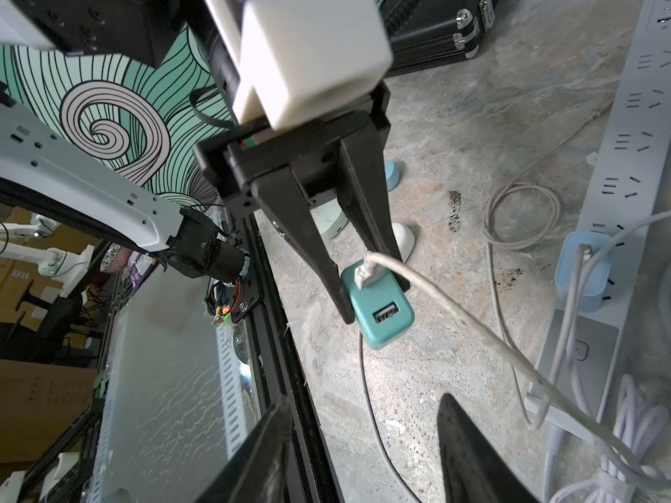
To help someone find the teal charger at <383, 317>, should I tell them to look right of the power strip at <627, 143> in the image? No
If you traced a finger across the picture starting from its right side, would it hit the power strip at <627, 143> after the teal charger at <383, 317>? No
